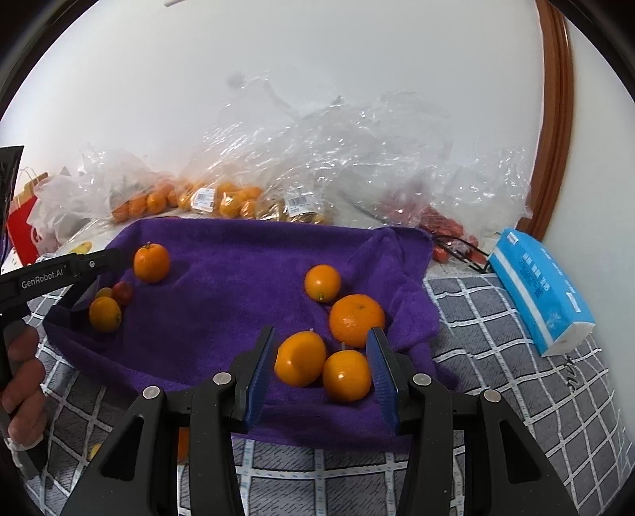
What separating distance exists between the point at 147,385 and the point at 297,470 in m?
0.100

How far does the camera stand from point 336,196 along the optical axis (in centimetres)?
31.1

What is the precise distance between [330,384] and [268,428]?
46 mm

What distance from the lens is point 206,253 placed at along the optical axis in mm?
265

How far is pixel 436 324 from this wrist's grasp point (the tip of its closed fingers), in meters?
0.076

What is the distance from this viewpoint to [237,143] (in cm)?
33.5

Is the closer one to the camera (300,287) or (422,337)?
(422,337)

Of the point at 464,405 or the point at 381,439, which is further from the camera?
the point at 381,439

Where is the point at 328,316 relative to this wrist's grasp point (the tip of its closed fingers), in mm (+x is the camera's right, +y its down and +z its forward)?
(4, 0, 65)

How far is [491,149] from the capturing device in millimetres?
350

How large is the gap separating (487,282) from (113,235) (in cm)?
54.9

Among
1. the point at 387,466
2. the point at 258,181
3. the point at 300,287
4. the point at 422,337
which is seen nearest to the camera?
the point at 387,466

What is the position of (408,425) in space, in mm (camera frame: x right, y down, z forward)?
(28, 49, 63)

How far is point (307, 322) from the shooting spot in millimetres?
194

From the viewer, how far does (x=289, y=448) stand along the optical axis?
116 mm

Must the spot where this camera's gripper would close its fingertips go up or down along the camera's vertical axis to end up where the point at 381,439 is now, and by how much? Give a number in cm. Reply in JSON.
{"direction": "down", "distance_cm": 5.7}

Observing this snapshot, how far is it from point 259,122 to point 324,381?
359 mm

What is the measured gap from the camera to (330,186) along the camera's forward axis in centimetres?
30.2

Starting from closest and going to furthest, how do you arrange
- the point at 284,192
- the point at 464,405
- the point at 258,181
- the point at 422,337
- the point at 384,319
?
1. the point at 464,405
2. the point at 422,337
3. the point at 384,319
4. the point at 284,192
5. the point at 258,181

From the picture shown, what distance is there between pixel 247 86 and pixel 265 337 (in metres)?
0.335

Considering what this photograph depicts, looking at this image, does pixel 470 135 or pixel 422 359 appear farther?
pixel 470 135

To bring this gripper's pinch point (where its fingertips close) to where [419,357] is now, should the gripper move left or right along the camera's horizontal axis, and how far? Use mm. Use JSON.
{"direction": "right", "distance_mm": 61}

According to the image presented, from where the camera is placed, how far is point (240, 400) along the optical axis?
6.8cm

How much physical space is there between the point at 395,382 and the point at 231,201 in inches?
13.10

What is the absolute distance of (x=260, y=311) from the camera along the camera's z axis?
201 millimetres

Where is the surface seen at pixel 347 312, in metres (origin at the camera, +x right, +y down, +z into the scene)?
(0.018, 0.029, 0.172)

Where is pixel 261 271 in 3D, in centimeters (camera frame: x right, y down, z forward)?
(-6.2, 0.1, 24.6)
